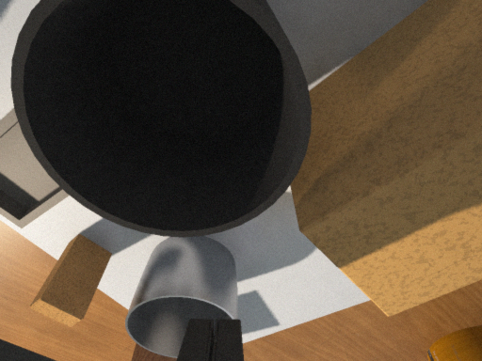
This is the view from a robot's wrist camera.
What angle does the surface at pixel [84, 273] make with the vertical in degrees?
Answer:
0
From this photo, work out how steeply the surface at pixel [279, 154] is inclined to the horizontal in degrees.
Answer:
90
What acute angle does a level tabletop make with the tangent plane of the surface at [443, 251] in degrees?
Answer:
0
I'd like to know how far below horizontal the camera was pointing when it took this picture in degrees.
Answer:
55
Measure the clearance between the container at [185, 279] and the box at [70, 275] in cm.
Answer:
2.4
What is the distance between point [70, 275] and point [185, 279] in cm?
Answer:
7.4
